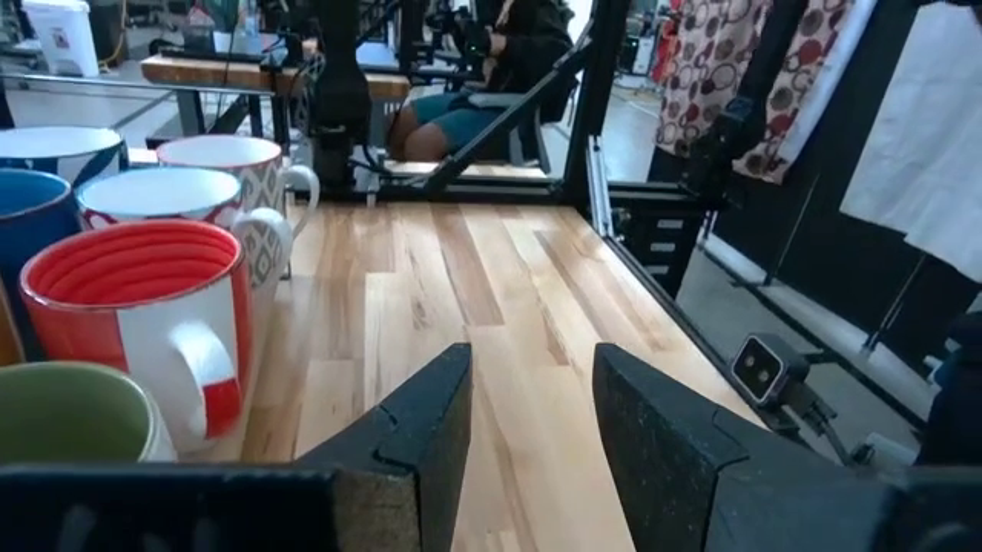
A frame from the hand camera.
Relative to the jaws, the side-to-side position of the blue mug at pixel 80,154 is 293mm to the left.
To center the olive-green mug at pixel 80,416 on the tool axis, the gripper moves 171mm to the left and 59mm down.
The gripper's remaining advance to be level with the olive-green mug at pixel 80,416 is 64mm.
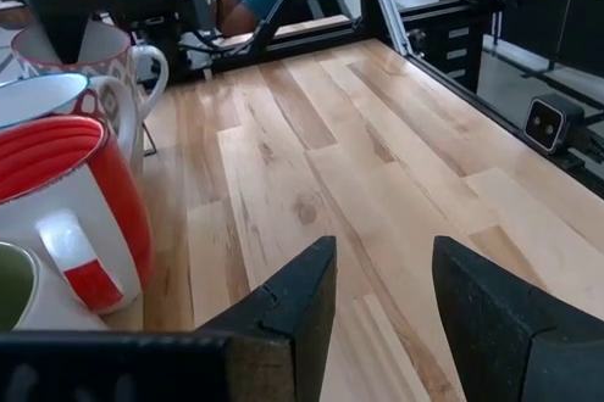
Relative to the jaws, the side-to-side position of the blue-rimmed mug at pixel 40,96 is 227mm to the left.
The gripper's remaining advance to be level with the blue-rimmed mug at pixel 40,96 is 177mm.
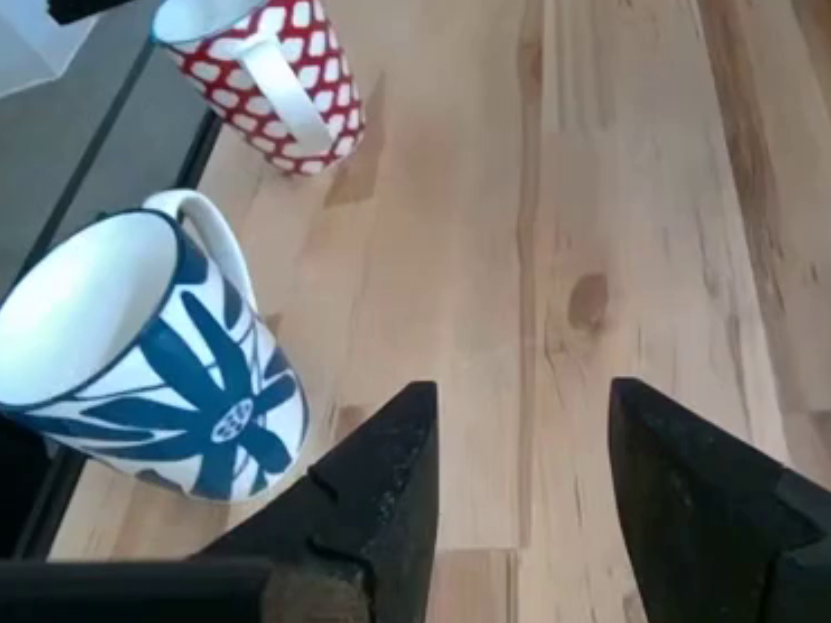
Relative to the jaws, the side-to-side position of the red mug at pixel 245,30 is 112mm to the left.
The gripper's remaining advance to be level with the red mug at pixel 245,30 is 267mm.
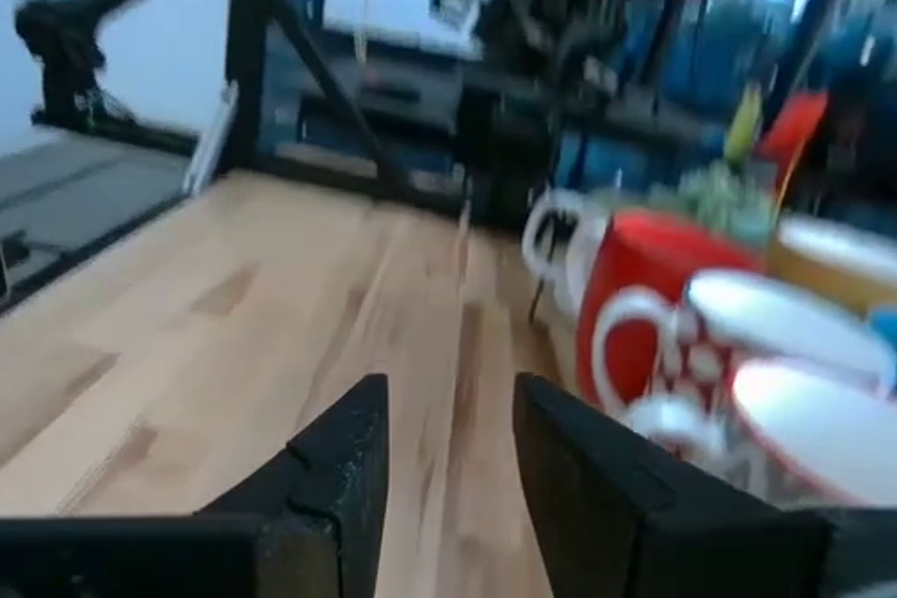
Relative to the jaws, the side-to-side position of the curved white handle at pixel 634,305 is 96mm to the right.
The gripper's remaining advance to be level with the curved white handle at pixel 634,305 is 152mm.
